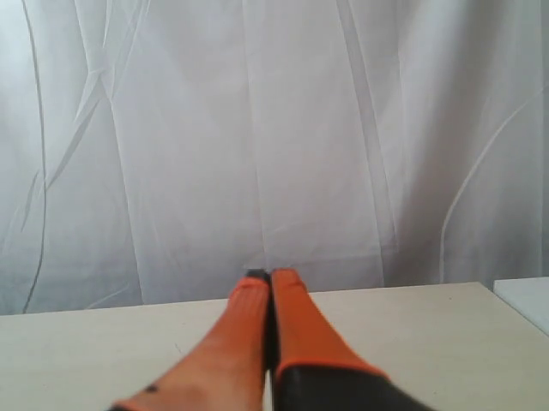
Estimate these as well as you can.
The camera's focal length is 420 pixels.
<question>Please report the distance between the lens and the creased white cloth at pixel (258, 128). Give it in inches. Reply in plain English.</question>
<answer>Close to 30.0 inches.</answer>
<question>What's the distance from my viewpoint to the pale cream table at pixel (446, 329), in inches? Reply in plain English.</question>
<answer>About 22.7 inches.</answer>
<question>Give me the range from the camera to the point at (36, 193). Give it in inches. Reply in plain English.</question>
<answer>About 31.4 inches.</answer>
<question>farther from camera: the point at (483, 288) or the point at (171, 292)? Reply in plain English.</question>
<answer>Looks like the point at (171, 292).</answer>
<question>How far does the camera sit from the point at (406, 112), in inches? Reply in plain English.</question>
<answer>That's 29.6 inches.</answer>
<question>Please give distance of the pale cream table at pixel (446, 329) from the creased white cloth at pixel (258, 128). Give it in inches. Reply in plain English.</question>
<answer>17.2 inches or so.</answer>
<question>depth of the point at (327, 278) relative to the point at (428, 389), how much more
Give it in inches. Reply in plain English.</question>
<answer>Around 13.9 inches deeper.</answer>
